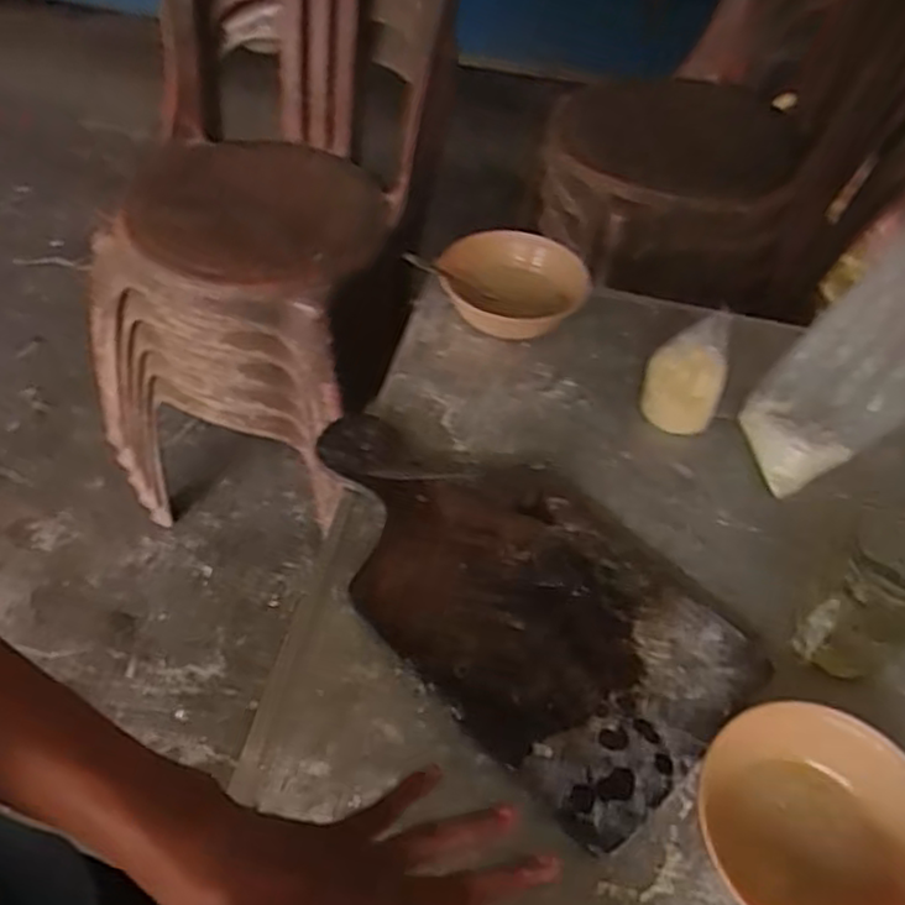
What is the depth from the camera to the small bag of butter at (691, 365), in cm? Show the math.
Edge pixels: (713, 311), (688, 435)
Real size parallel to the image plane ≈ 11.2 cm
Size in pixels = √((713 - 688)² + (435 - 311)²) = 126 px
Focal length ≈ 820 px
Distance = focal length · real size / size in pixels = 820 · 11.2 / 126 = 72.9 cm
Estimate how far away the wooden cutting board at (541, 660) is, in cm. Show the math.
Edge pixels: (331, 424), (691, 767)
Real size parallel to the image plane ≈ 37.6 cm
Size in pixels = √((691 - 331)² + (767 - 424)²) = 497 px
Distance = focal length · real size / size in pixels = 820 · 37.6 / 497 = 62.0 cm
